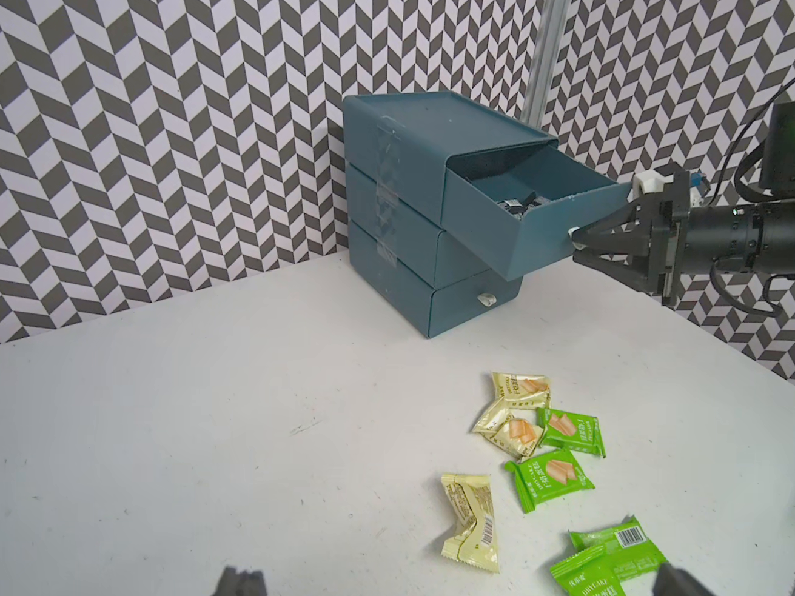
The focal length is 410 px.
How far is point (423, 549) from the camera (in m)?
0.363
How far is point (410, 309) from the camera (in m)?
0.564
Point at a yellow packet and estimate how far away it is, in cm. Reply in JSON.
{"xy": [471, 546], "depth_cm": 35.2}
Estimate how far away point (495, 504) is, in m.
0.403
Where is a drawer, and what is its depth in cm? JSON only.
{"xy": [422, 245], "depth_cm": 49.0}
